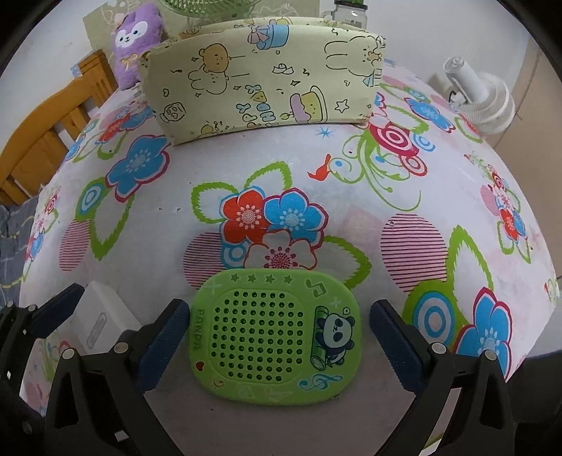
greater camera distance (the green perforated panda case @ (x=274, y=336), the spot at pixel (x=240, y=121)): the spot at pixel (x=240, y=121)
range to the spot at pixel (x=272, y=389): 8.8 centimetres
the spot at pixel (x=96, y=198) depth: 16.0 centimetres
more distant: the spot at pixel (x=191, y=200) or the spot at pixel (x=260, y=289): the spot at pixel (x=191, y=200)
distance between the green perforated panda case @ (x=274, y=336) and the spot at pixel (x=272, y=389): 2.8 centimetres
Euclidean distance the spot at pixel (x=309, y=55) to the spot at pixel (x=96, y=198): 23.4 centimetres
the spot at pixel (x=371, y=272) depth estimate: 12.1 centimetres
